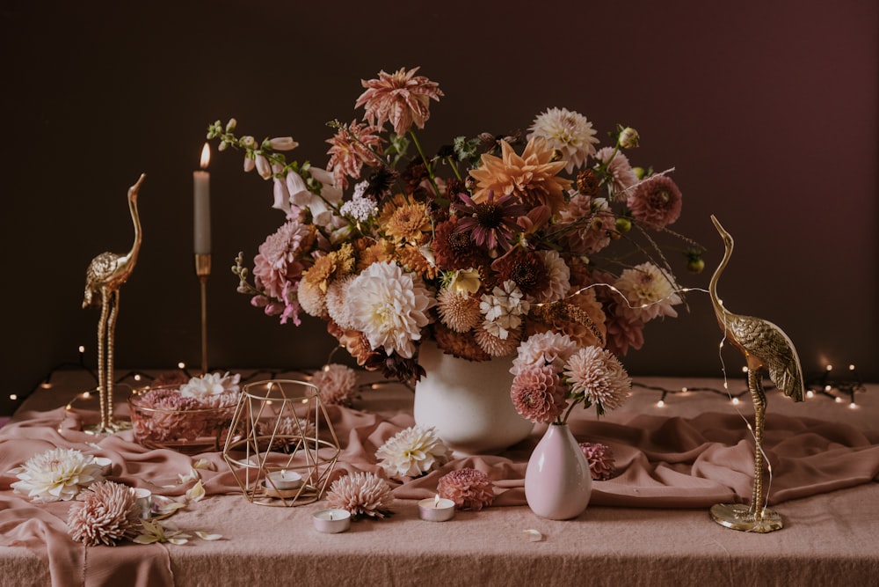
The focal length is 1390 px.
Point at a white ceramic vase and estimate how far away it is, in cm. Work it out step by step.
Position in the image: (468, 402)
Opposite edges: (418, 361), (517, 442)
Apparent span = sqrt((517 - 418)^2 + (442 - 361)^2) = 128 px
True span ≈ 14.9 cm
Depth = focal length * true span / apparent span = 1390 * 14.9 / 128 = 161.8 cm
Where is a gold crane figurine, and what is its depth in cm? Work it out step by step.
Position in the image: (780, 370)
Opposite edges: (714, 217), (761, 531)
Apparent span = sqrt((761 - 714)^2 + (531 - 217)^2) = 317 px
True span ≈ 32.2 cm
Depth = focal length * true span / apparent span = 1390 * 32.2 / 317 = 141.2 cm
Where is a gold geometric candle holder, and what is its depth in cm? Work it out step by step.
Position in the image: (281, 443)
Opposite edges: (275, 379), (286, 506)
Apparent span = sqrt((286 - 275)^2 + (506 - 379)^2) = 127 px
True span ≈ 14.8 cm
Depth = focal length * true span / apparent span = 1390 * 14.8 / 127 = 162.0 cm
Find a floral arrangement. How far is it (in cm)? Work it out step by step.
Position in the image: (461, 233)
Opposite edges: (239, 254), (700, 247)
Apparent span = sqrt((700 - 239)^2 + (254 - 247)^2) = 461 px
True span ≈ 52.8 cm
Depth = focal length * true span / apparent span = 1390 * 52.8 / 461 = 159.2 cm
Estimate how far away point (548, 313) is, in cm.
156.3
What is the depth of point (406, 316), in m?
1.521
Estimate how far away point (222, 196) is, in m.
2.152
